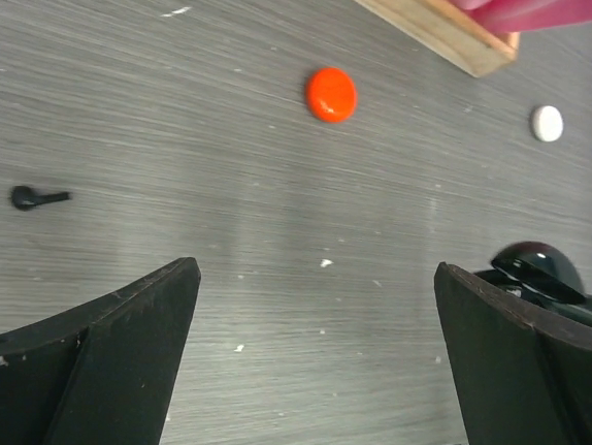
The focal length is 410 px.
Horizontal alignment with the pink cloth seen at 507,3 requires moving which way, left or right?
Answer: right
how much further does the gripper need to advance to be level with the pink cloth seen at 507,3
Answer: 34.8 centimetres
